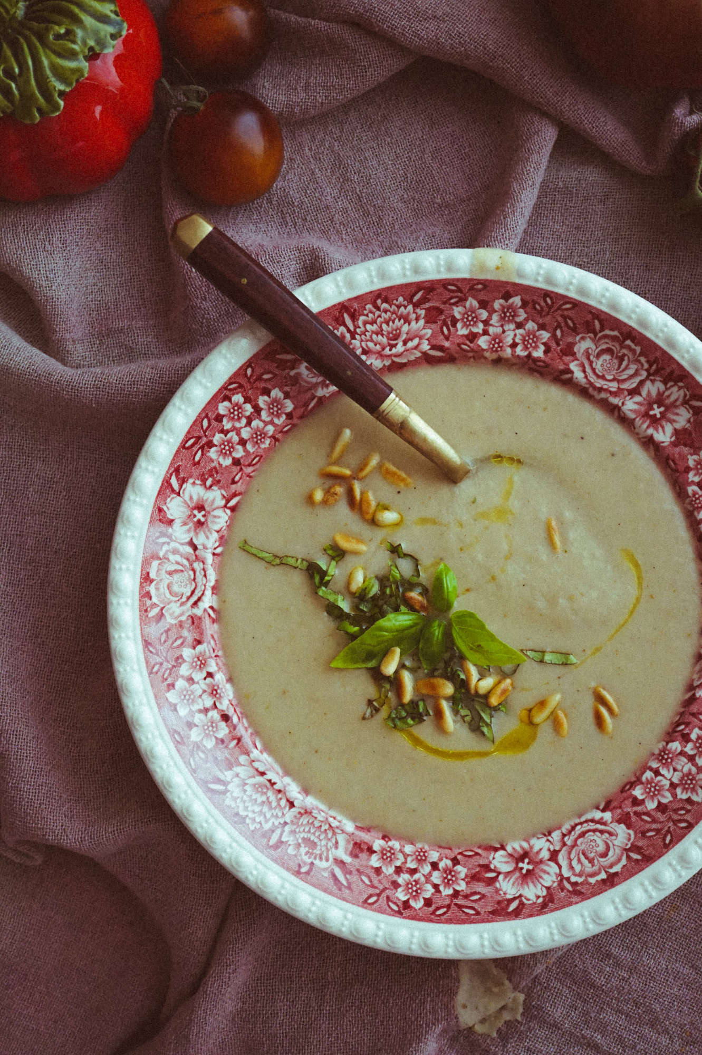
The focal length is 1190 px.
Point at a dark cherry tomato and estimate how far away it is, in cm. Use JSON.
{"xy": [227, 149], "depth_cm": 41.4}
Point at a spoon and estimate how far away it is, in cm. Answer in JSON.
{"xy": [306, 335], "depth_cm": 39.8}
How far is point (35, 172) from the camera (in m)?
0.420
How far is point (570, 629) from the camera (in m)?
0.420
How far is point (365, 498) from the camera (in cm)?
42.5
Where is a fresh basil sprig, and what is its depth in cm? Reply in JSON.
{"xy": [383, 640], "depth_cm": 41.4}
